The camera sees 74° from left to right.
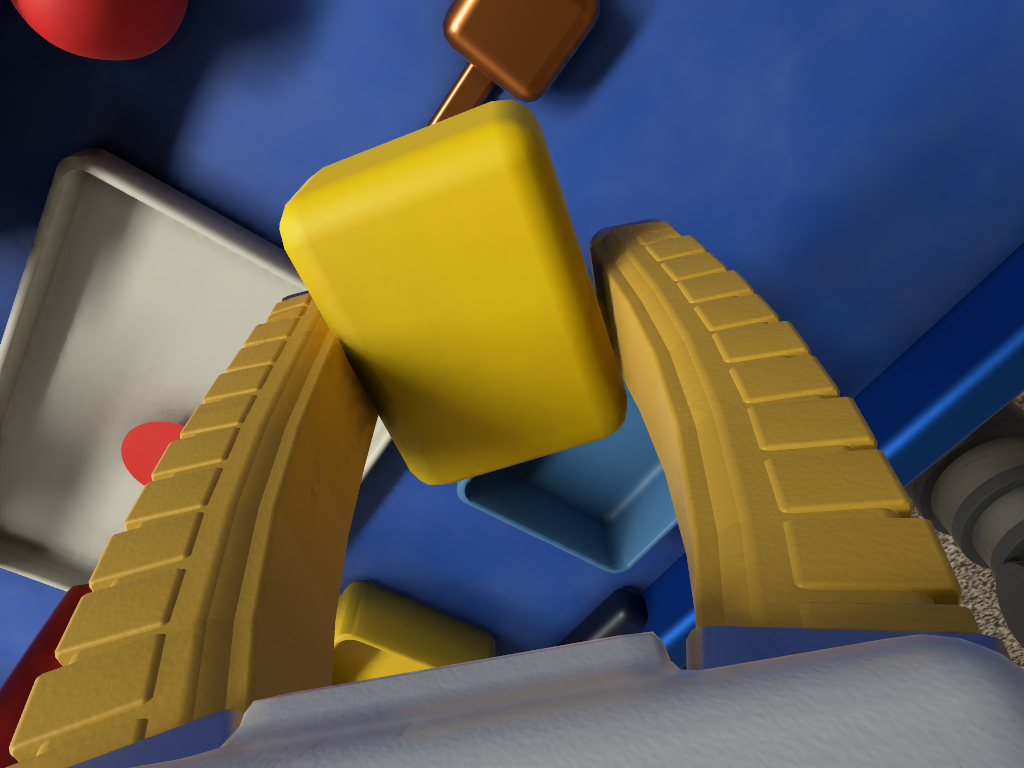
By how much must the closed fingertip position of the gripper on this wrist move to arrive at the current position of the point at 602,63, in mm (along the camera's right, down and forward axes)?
(44, -115, 112)

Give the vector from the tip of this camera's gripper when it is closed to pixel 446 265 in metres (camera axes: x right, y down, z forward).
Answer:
(-0.005, -0.006, -0.037)

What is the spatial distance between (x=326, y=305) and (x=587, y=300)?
0.172ft

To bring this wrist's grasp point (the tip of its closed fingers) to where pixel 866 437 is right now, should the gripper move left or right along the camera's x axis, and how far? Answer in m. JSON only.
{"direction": "right", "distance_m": 0.049}

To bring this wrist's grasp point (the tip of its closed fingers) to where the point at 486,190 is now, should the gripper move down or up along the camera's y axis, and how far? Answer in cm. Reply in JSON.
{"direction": "up", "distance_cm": 1.8}

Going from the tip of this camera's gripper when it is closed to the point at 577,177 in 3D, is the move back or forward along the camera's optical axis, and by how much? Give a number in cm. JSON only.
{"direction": "forward", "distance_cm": 13.6}

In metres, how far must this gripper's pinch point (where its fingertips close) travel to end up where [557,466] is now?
0.228

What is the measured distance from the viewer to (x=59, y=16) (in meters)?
0.219

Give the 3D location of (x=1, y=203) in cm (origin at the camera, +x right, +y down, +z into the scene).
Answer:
(-22.9, -8.1, 30.5)

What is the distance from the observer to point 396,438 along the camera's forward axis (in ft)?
0.508

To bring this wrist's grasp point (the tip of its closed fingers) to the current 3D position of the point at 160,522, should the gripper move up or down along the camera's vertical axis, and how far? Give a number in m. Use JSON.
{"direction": "down", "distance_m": 0.036}

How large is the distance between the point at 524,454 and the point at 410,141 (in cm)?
7.1

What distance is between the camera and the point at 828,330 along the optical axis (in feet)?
1.137

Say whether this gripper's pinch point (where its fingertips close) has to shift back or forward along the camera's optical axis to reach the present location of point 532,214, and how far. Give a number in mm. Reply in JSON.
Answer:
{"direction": "back", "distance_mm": 41}

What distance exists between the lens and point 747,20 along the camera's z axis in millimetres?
273

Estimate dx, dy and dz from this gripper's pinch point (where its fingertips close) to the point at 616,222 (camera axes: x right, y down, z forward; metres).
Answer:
(0.056, -0.058, 0.148)

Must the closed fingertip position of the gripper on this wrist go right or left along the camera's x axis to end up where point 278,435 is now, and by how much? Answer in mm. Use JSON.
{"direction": "left", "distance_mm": 31}

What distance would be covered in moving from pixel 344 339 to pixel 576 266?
1.95 inches

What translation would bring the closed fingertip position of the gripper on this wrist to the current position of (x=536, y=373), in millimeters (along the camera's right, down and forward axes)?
(12, 15, -24)

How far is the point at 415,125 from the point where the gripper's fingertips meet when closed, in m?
0.159
